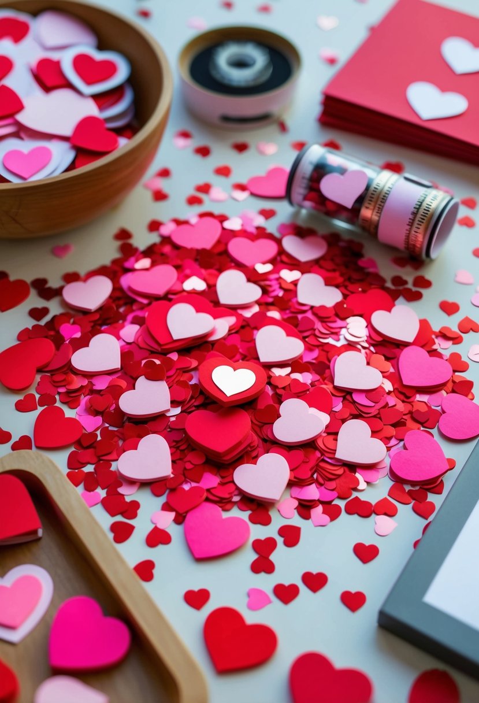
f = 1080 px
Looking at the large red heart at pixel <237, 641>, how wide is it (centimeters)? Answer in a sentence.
To grasp the large red heart at pixel <237, 641>, the gripper must open about 3.2 cm.
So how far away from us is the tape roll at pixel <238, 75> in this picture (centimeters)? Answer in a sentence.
The camera sees the tape roll at pixel <238, 75> at a depth of 65.8 cm.
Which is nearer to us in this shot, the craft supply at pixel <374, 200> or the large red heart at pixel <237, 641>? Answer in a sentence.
Of the two, the craft supply at pixel <374, 200> and the large red heart at pixel <237, 641>, the one nearest the camera is the large red heart.
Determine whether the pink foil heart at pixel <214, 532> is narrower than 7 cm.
yes
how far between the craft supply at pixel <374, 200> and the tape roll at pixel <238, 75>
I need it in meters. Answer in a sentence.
The distance of the craft supply at pixel <374, 200> from the tape roll at pixel <238, 75> is about 0.137 m.
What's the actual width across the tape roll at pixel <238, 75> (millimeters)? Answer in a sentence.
The tape roll at pixel <238, 75> is approximately 72 mm in width.
